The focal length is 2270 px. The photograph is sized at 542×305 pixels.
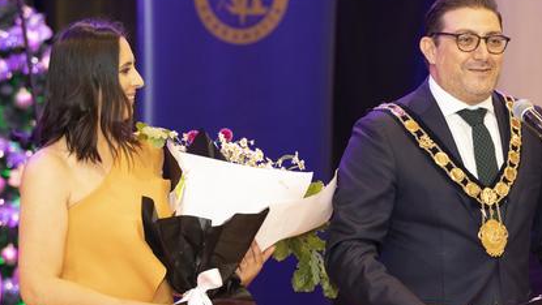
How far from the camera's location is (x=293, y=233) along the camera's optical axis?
4751mm

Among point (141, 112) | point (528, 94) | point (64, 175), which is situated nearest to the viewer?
point (64, 175)

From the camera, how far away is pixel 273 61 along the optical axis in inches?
485

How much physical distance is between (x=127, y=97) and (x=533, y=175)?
0.95 meters

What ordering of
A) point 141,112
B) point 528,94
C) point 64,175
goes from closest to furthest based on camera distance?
point 64,175
point 141,112
point 528,94

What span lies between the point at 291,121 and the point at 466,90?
24.4 feet

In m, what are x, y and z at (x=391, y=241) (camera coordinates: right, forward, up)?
(0.26, 4.88, -0.19)

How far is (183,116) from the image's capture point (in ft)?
39.1

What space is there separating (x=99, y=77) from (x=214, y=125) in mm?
7324

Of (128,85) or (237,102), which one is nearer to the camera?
(128,85)

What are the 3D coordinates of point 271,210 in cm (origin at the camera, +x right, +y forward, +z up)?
(0, 461, -12)

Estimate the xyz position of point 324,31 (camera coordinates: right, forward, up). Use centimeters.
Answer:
(30, 1255, 67)

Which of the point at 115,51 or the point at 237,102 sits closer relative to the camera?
the point at 115,51

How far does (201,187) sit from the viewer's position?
4545 millimetres

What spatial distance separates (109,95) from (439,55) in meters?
0.80

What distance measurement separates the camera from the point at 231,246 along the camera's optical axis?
14.7 ft

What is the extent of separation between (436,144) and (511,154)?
17 centimetres

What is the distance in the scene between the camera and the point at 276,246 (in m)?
4.94

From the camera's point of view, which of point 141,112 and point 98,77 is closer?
point 98,77

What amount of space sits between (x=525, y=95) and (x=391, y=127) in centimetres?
948

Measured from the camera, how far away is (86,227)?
4.52 meters

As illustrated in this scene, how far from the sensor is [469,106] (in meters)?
5.00

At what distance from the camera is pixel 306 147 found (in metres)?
12.4
